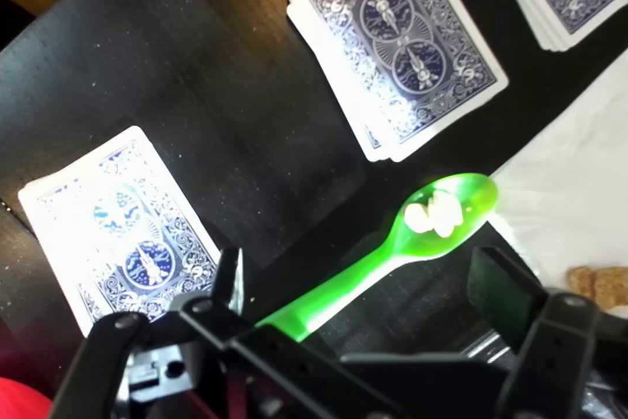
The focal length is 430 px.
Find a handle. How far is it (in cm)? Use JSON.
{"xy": [298, 319], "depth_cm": 20.5}
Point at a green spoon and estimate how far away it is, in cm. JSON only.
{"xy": [409, 246], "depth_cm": 19.9}
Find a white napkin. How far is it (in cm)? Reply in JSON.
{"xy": [569, 219], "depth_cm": 21.1}
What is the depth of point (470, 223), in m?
0.20
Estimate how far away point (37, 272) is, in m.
0.21
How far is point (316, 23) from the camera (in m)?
0.20
